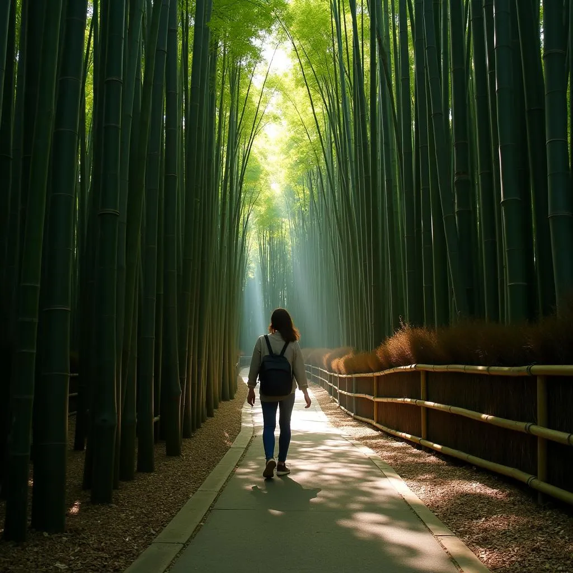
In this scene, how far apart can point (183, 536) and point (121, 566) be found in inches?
13.2

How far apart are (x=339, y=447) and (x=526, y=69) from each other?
3078mm

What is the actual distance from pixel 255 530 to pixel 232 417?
5518 millimetres

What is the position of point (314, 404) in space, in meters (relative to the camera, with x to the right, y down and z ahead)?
(0.50, 2.10, 11.05)

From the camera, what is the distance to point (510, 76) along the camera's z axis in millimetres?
3504

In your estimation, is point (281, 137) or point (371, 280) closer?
point (371, 280)

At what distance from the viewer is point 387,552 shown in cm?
213

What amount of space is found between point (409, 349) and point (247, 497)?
2.10 m

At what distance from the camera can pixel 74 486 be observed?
3.19 m

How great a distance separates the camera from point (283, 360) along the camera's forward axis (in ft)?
11.7

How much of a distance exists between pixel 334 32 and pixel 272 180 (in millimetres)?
10444

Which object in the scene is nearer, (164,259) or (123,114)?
(123,114)

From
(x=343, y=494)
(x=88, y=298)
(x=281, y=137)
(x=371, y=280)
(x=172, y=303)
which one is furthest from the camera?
(x=281, y=137)

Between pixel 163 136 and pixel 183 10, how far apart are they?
117cm

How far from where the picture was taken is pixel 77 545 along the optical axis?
2166 millimetres

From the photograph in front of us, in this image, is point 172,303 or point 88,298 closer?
point 88,298

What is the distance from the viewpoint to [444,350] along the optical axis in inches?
154

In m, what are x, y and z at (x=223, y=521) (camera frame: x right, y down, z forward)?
(-0.26, 0.97, 2.55)

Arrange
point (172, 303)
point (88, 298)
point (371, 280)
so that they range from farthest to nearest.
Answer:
point (371, 280) → point (172, 303) → point (88, 298)

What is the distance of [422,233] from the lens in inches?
205

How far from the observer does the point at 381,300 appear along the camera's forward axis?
6.75 meters

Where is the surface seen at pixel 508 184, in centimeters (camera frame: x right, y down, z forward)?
(124, -57, 348)

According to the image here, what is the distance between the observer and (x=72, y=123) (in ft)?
7.64
